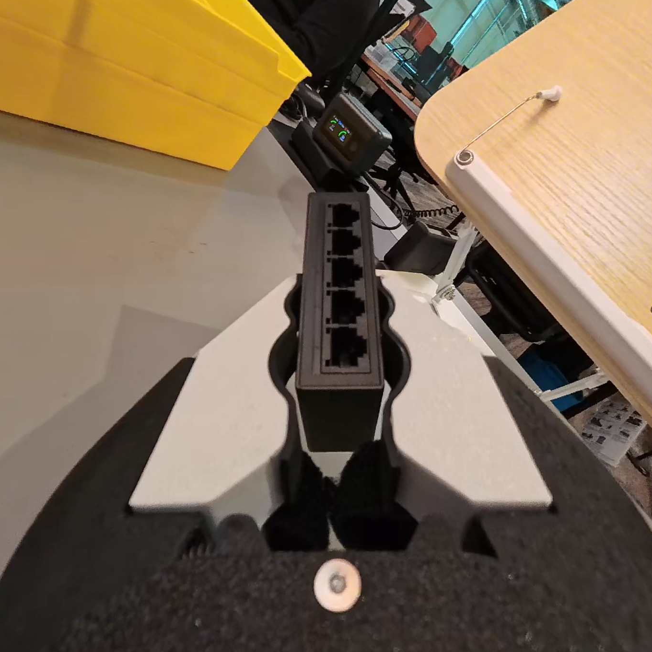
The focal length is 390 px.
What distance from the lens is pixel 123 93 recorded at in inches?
9.27

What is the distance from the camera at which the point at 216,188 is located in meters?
0.307

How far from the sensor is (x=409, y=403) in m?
0.081

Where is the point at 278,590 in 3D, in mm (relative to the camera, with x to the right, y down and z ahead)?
(-6, 33, 50)

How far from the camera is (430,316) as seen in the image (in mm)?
108

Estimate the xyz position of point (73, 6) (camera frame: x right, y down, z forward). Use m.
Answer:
(-0.119, -0.152, 0.187)

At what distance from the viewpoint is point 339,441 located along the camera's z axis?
12.7cm

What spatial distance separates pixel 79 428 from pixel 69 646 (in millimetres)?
112

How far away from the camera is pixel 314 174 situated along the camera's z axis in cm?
45.2

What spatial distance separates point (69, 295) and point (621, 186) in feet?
1.072

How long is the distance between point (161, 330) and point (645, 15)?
1.310 feet

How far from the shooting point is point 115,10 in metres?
0.196

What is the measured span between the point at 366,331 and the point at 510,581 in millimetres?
69

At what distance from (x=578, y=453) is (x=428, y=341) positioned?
0.041m

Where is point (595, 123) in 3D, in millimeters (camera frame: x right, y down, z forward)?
(192, -143, 261)

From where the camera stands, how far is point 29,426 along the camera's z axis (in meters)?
0.134

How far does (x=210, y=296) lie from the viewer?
225mm
